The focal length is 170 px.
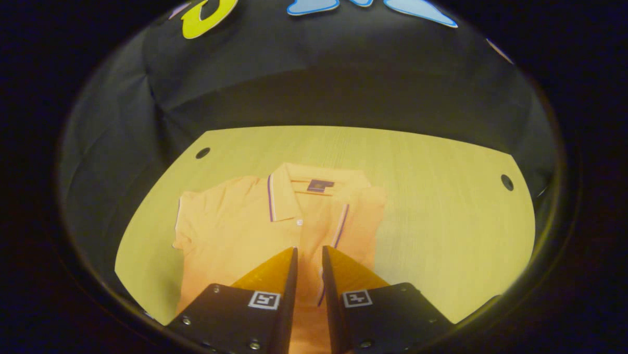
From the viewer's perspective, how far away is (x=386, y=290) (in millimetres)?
64

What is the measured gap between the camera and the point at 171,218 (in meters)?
0.255

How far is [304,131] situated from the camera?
424 millimetres

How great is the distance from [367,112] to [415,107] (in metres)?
0.121

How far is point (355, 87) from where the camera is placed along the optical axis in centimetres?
31.4

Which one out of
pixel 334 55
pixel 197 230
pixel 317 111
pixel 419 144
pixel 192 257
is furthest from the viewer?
pixel 317 111

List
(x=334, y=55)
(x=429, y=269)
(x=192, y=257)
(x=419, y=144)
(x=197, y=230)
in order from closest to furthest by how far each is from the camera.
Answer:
(x=429, y=269), (x=192, y=257), (x=197, y=230), (x=334, y=55), (x=419, y=144)

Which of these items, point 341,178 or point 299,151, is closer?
point 341,178

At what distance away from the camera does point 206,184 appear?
321mm

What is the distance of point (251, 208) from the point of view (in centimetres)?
25.1

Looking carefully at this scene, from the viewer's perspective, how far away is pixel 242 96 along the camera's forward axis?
0.403 metres

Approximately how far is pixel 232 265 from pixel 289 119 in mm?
416

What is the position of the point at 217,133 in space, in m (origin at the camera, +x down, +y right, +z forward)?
(-0.178, -0.344, 0.509)

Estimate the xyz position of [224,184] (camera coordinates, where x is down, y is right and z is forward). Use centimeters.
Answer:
(1.6, -18.3, 30.5)

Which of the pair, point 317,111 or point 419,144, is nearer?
point 419,144

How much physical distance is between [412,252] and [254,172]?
31.9 centimetres

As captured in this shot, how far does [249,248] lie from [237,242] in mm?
25

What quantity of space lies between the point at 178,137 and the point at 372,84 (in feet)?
2.441

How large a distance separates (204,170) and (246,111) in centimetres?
23.8

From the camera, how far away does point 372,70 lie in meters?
0.267

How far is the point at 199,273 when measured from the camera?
169mm

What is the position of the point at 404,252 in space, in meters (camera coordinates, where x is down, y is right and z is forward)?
(0.109, 0.118, 0.172)

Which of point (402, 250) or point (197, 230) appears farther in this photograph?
point (197, 230)
